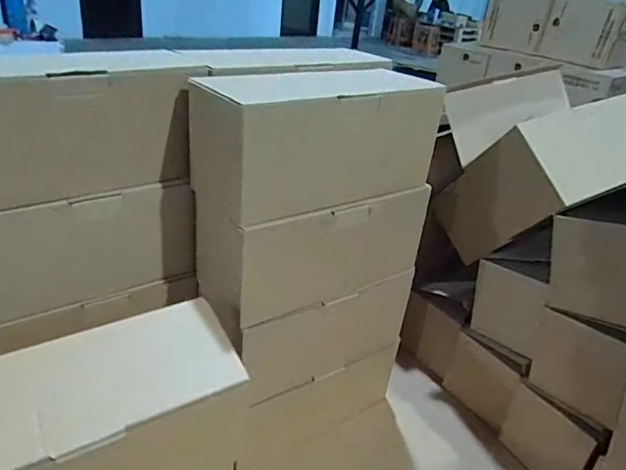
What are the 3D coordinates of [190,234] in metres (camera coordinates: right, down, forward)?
(-0.115, 0.000, 0.468)

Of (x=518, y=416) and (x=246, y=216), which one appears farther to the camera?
(x=518, y=416)

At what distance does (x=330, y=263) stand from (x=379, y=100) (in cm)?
14.9

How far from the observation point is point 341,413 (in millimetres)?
593

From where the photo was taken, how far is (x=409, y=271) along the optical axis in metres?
0.546

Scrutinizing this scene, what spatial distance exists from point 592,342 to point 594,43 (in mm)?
2448

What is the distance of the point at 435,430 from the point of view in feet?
1.959

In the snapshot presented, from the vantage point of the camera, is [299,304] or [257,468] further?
[257,468]

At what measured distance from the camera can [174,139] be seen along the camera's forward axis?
430mm

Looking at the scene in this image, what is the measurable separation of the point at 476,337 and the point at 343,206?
0.283 meters

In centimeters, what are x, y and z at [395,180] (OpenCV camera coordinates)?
(7.4, -4.9, 45.7)

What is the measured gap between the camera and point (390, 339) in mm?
579

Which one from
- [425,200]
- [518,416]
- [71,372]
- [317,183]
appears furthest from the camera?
[518,416]

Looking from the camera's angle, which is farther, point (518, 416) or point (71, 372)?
point (518, 416)

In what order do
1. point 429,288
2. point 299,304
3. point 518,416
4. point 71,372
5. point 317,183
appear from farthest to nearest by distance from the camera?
point 429,288 → point 518,416 → point 299,304 → point 317,183 → point 71,372

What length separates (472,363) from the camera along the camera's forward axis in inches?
24.10

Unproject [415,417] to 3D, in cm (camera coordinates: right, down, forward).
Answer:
(12.4, 22.0, 61.2)

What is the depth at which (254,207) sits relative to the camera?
0.385 meters

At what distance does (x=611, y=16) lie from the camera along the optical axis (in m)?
2.362

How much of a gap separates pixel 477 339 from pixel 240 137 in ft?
1.314

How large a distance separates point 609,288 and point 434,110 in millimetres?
223

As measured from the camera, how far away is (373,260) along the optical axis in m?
0.497

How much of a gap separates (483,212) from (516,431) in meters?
0.247
